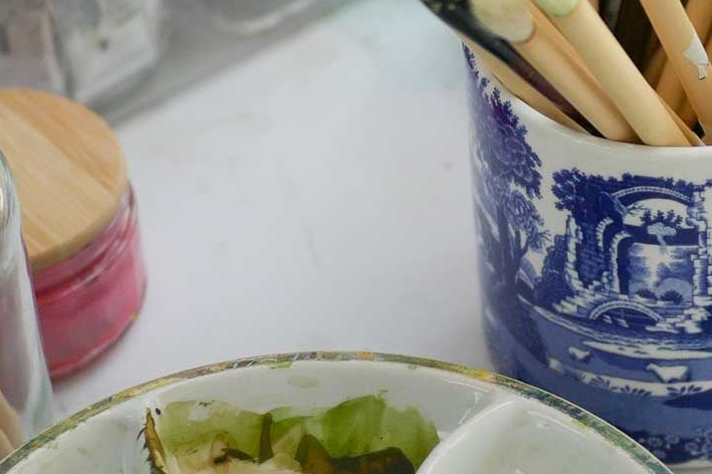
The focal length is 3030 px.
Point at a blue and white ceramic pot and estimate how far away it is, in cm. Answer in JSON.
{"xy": [687, 272], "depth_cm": 66.6}
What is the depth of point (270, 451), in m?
0.664
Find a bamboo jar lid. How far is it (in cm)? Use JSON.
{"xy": [55, 167], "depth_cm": 75.9}
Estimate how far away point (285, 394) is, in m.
0.664
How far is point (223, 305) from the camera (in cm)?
78.0
